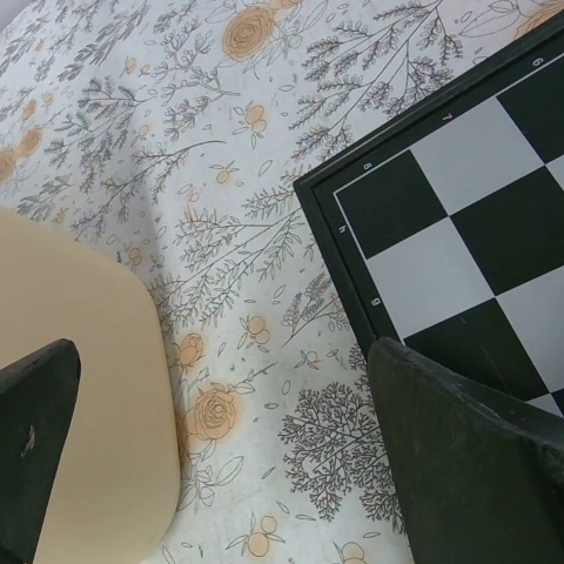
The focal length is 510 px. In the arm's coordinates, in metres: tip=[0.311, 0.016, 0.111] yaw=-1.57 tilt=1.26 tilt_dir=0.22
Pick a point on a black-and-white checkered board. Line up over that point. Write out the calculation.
Black-and-white checkered board: at (534, 223)
Where the gripper would land: (355, 388)
Offset right in the picture ≈ 0.082 m
Offset up in the picture ≈ 0.046 m
Picture right, in the arm's axes = (cos(yaw), sin(yaw)) = (cos(-1.57), sin(-1.57)) = (0.001, -1.000)
Picture up, in the arm's axes = (-sin(yaw), cos(yaw)) = (1.000, 0.001)
Move = offset right × picture right + offset up × picture up = 0.082 × (0.001, -1.000) + 0.046 × (1.000, 0.001) = (0.046, -0.082) m
New position = tip + move = (0.311, 0.016) + (0.046, -0.082) = (0.357, -0.066) m
Length of the move = √(0.046² + (-0.082)²) = 0.094 m
Already lined up (within 0.02 m)? 0.094 ≥ 0.02, so no
